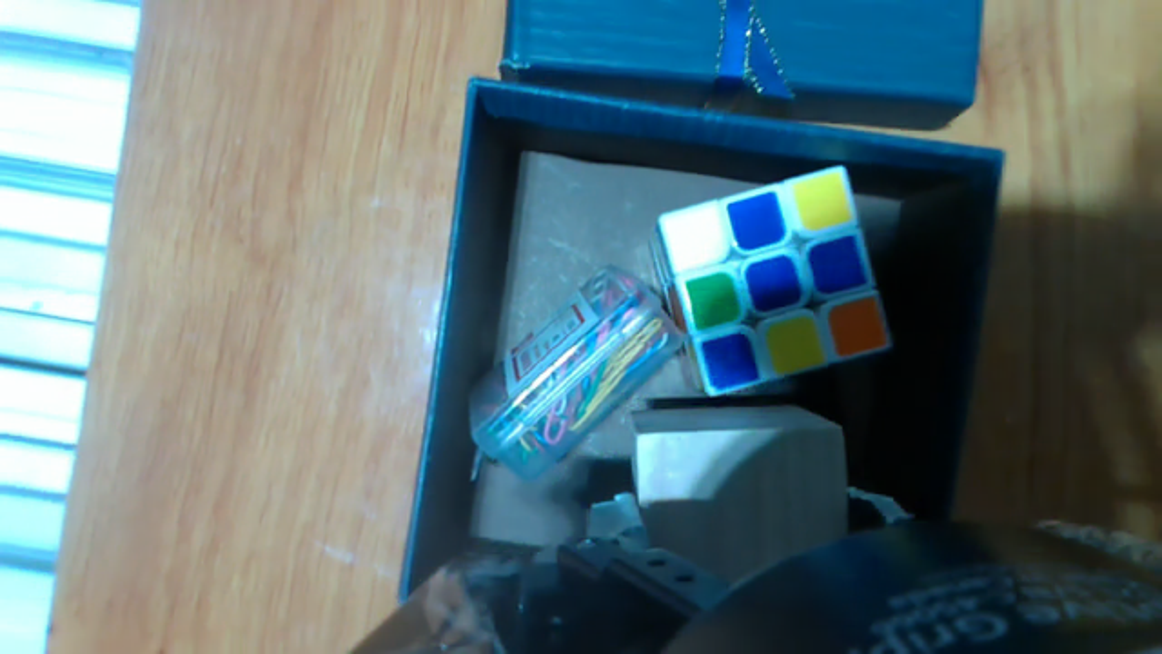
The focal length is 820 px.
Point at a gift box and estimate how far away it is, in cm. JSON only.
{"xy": [865, 62], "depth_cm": 26.1}
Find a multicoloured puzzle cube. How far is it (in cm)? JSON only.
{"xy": [759, 255], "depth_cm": 23.7}
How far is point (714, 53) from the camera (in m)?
0.261
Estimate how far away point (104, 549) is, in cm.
29.9
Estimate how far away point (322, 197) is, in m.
0.297
